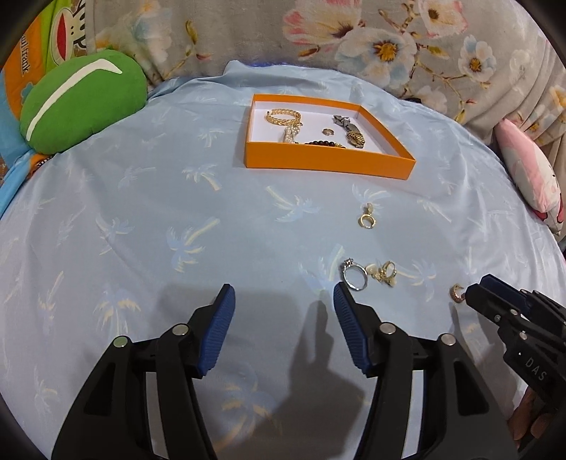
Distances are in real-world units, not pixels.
Query: How far apart, point to point, are the spot at (384, 99) and the spot at (417, 189)? A rough figure will do.
Result: approx. 0.29 meters
Query: If I drew a straight line from the spot at (260, 302) to the spot at (347, 118), how long would it be? A rough figure will do.
Result: approx. 0.33 meters
Query: Of the spot at (384, 99) and the spot at (219, 276), which lies nearer to the camera?
Result: the spot at (219, 276)
